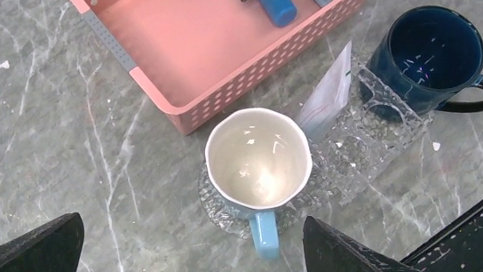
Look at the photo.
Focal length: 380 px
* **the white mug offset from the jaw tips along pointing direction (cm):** 15.8
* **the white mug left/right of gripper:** right
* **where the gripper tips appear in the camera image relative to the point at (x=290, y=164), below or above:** below
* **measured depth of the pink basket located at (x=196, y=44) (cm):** 45.2
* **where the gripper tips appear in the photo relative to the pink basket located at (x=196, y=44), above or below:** below
